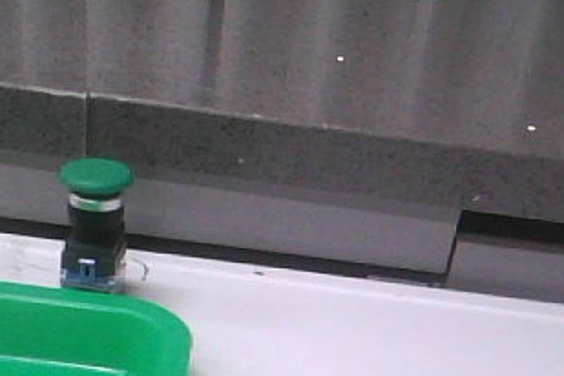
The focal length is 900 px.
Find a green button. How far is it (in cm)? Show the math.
Location: (92, 177)
Opposite edges: (61, 177), (134, 177)
Apparent size = 134 - 61 = 73 px
Physical size: about 3.7 cm
Depth = focal length * physical size / apparent size = 900 * 3.7 / 73 = 45.6 cm
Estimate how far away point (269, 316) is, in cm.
50.4
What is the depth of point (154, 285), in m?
0.521
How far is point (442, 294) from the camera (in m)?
0.550
